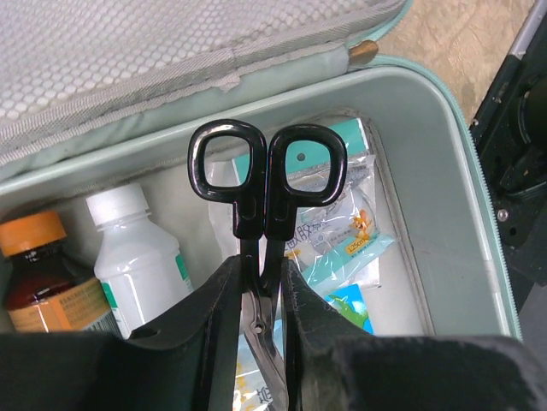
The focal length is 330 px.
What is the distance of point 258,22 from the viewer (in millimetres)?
129

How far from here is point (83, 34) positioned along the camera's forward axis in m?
0.127

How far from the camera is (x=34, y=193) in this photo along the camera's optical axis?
0.148m

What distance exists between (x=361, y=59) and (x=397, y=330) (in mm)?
190

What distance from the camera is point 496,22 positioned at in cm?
25.4

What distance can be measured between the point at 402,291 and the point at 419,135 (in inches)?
4.64

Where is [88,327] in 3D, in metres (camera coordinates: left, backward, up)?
(0.098, -0.169, -0.061)

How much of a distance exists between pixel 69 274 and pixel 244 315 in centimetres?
9.6

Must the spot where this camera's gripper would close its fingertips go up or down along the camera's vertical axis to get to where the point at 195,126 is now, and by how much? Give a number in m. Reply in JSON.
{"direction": "up", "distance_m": 0.059}

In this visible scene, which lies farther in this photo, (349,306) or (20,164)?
(349,306)

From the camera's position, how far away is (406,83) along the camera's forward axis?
0.521 feet

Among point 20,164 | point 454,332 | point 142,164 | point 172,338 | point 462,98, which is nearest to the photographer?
point 172,338

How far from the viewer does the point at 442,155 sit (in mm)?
171

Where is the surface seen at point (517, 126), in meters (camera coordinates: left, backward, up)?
(-0.178, -0.246, 0.061)

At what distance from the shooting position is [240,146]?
21.3cm

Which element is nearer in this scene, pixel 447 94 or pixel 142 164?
pixel 447 94

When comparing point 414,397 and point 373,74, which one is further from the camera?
point 373,74

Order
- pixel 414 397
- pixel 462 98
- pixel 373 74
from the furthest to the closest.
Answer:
1. pixel 462 98
2. pixel 373 74
3. pixel 414 397

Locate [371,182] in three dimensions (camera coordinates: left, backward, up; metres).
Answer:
(-0.061, -0.219, 0.017)

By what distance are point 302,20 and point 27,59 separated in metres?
0.105

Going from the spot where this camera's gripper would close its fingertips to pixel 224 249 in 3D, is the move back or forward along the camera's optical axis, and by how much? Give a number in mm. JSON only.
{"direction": "forward", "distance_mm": 65}

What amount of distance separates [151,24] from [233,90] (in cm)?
4.1

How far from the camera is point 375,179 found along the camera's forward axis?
234 mm

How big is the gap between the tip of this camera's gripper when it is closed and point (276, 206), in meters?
0.030

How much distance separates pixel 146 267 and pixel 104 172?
2.03 inches

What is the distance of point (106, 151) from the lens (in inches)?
5.22

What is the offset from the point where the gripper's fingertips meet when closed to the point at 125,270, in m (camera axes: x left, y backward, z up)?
(0.069, -0.018, -0.007)
